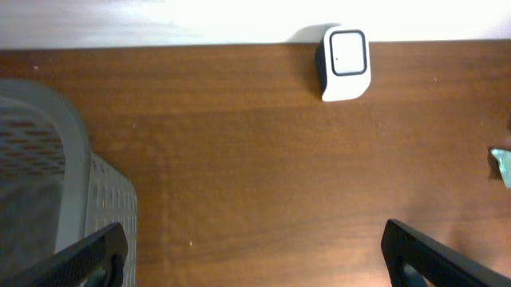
(1) Are the gripper fingertips closer than 0.13 meters to the grey basket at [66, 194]? Answer yes or no.
Solution: no
